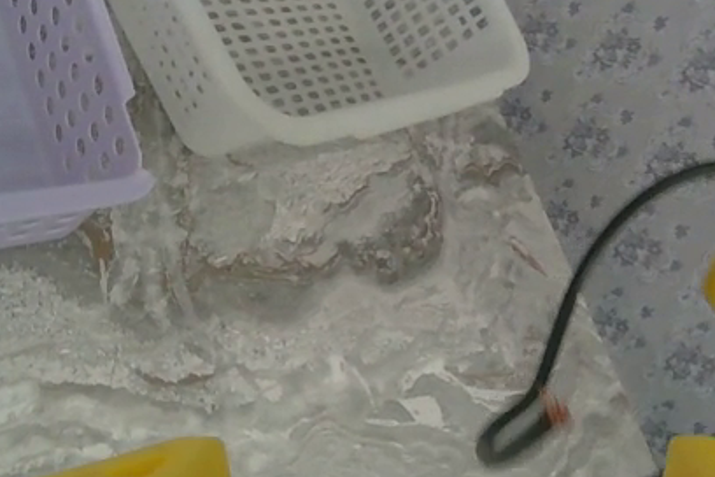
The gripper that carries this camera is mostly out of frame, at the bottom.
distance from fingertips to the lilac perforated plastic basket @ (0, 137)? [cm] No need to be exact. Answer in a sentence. The lilac perforated plastic basket @ (0, 137) is 32 centimeters away.
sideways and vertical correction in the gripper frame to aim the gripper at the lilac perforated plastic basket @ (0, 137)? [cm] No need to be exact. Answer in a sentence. In the gripper's frame, pointing the fingers straight at the lilac perforated plastic basket @ (0, 137) calls for a shift of 21 centimeters left and 3 centimeters down.
